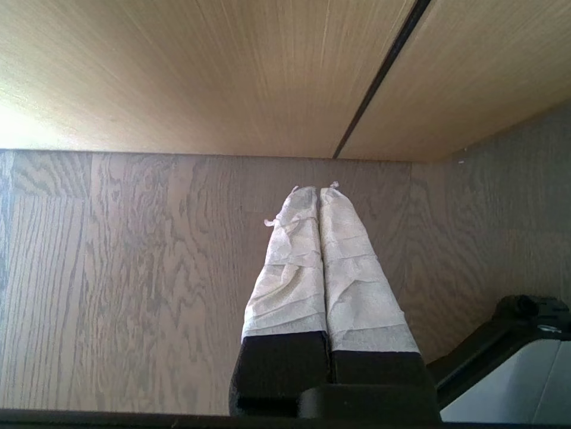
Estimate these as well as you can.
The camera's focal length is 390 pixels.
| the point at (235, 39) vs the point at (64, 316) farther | The point at (64, 316). |
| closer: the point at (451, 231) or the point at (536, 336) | The point at (536, 336). |
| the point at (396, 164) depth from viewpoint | 62.0 cm. |
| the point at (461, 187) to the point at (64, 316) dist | 67.4 cm. |
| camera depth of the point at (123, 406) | 61.0 cm. |
